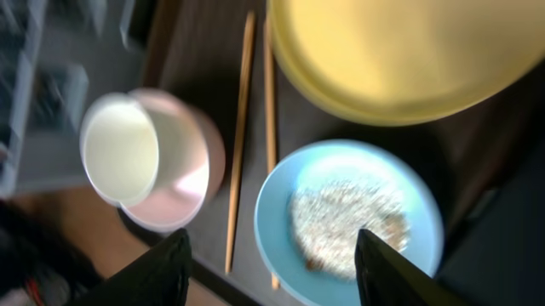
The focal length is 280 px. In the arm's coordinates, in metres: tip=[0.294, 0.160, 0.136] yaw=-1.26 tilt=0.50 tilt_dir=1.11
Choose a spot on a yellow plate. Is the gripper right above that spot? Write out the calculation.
Yellow plate: at (394, 62)
Going straight down, the gripper lands at: (332, 181)
Error right in the picture ≈ 0.042 m
Error up in the picture ≈ 0.092 m
Picture right, in the arm's axes = (cos(yaw), sin(yaw)) = (cos(-1.26), sin(-1.26)) = (0.306, -0.952)
Picture up, in the arm's axes = (-sin(yaw), cos(yaw)) = (0.952, 0.306)
Move = error right × picture right + error up × picture up = 0.042 × (0.306, -0.952) + 0.092 × (0.952, 0.306) = (0.100, -0.012) m
Goal = tip + move = (0.294, 0.160) + (0.100, -0.012) = (0.394, 0.148) m
Length of the move = √(0.100² + (-0.012)²) = 0.101 m
Lined up (within 0.02 m)? 0.101 ≥ 0.02, so no
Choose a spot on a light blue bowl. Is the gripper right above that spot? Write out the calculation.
Light blue bowl: at (332, 157)
Going straight down, the gripper lands at: (332, 181)
Error right in the picture ≈ 0.000 m
Error up in the picture ≈ 0.020 m
Picture right, in the arm's axes = (cos(yaw), sin(yaw)) = (cos(-1.26), sin(-1.26)) = (0.306, -0.952)
Picture up, in the arm's axes = (-sin(yaw), cos(yaw)) = (0.952, 0.306)
Move = error right × picture right + error up × picture up = 0.000 × (0.306, -0.952) + 0.020 × (0.952, 0.306) = (0.019, 0.006) m
Goal = tip + move = (0.294, 0.160) + (0.019, 0.006) = (0.313, 0.166) m
Length of the move = √(0.019² + 0.006²) = 0.01992 m
Lined up (within 0.02 m)? 0.01992 < 0.02, so yes
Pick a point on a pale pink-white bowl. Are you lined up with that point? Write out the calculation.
Pale pink-white bowl: at (165, 212)
Going straight down, the gripper lands at: (332, 181)
Error right in the picture ≈ -0.134 m
Error up in the picture ≈ -0.029 m
Picture right, in the arm's axes = (cos(yaw), sin(yaw)) = (cos(-1.26), sin(-1.26)) = (0.306, -0.952)
Picture up, in the arm's axes = (-sin(yaw), cos(yaw)) = (0.952, 0.306)
Move = error right × picture right + error up × picture up = -0.134 × (0.306, -0.952) + (-0.029) × (0.952, 0.306) = (-0.069, 0.119) m
Goal = tip + move = (0.294, 0.160) + (-0.069, 0.119) = (0.225, 0.279) m
Length of the move = √((-0.069)² + 0.119²) = 0.138 m
Lined up (within 0.02 m)? 0.138 ≥ 0.02, so no
